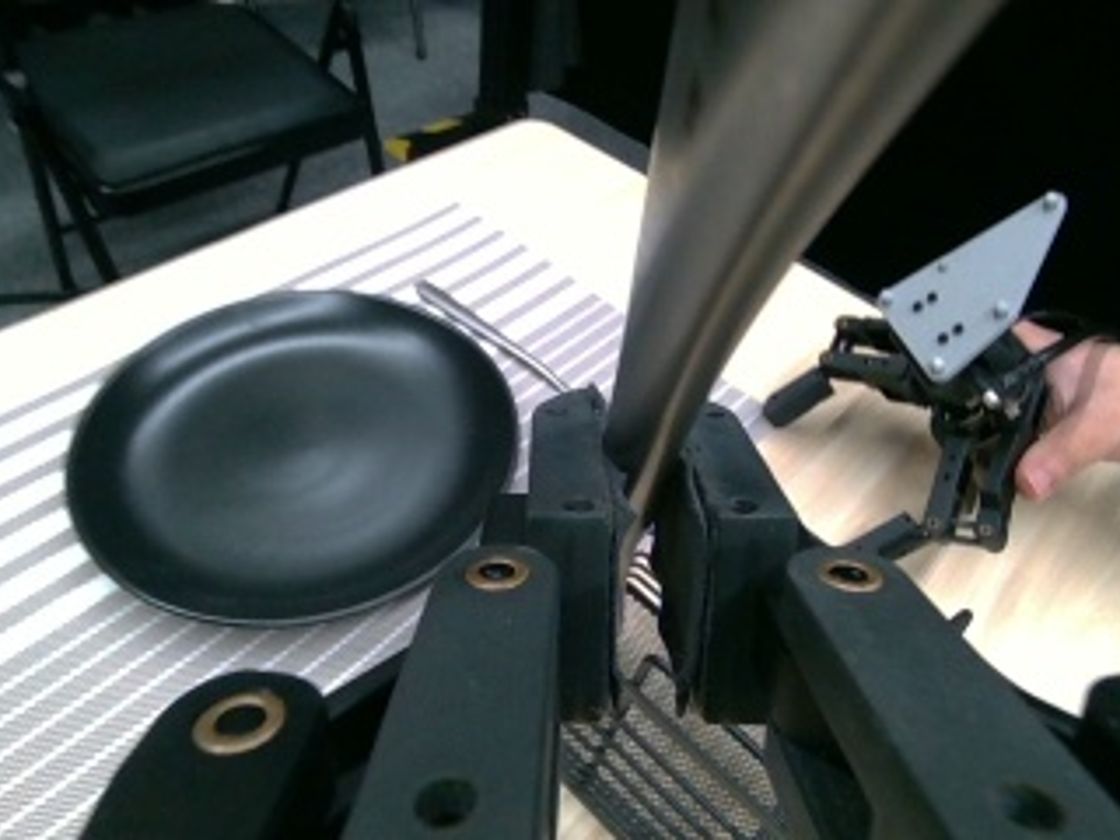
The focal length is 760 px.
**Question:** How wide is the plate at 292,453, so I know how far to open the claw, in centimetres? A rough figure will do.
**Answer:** 20 centimeters.

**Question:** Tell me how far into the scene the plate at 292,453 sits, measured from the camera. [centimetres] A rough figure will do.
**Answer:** 38 centimeters.

